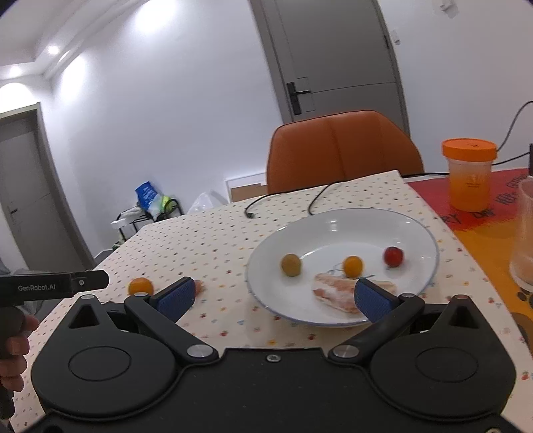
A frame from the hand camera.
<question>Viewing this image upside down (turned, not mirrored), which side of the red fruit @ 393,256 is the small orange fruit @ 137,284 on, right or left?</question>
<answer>Right</answer>
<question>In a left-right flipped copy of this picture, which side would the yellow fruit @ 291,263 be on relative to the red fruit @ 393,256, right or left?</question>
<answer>Right</answer>
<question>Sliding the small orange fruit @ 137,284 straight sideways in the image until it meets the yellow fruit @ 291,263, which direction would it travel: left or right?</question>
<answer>Right</answer>
